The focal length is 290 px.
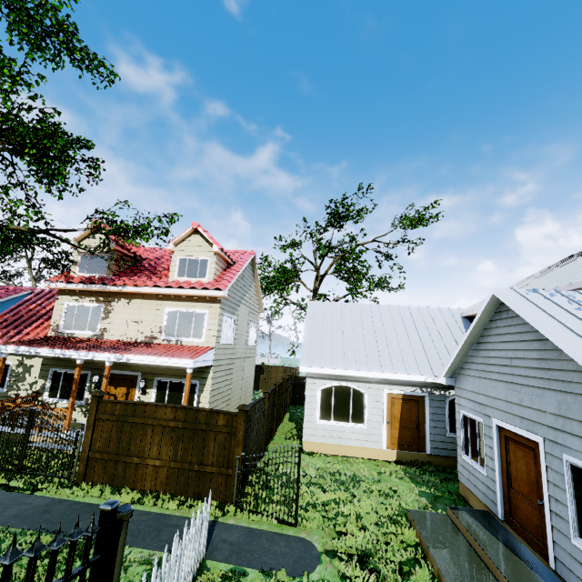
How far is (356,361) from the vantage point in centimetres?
1195

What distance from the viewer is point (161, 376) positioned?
491 inches

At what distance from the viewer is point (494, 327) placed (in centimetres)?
755

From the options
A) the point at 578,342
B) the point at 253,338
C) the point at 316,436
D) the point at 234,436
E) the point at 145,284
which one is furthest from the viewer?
the point at 253,338

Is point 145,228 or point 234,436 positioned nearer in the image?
point 234,436

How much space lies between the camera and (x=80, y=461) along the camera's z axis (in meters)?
8.16

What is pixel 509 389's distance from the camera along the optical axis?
22.3 ft

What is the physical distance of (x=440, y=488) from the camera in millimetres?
9297

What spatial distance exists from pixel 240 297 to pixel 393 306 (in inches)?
321

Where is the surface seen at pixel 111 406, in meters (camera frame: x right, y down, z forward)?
(-5.22, 3.37, 8.45)

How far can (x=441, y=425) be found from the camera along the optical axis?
1131cm

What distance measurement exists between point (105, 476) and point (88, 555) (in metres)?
6.77

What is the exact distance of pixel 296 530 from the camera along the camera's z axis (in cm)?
697

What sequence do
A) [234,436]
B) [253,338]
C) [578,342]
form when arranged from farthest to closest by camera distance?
1. [253,338]
2. [234,436]
3. [578,342]

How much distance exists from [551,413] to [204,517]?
22.8ft

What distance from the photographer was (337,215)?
21.9 m

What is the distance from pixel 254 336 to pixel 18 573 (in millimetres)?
14821

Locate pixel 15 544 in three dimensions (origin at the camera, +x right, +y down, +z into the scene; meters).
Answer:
(-1.97, 1.81, 2.08)

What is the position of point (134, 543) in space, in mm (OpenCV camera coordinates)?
(-3264, 5251, 6055)

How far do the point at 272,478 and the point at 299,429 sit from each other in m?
5.97

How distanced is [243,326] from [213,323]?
4.05 m

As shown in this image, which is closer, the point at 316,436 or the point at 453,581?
the point at 453,581
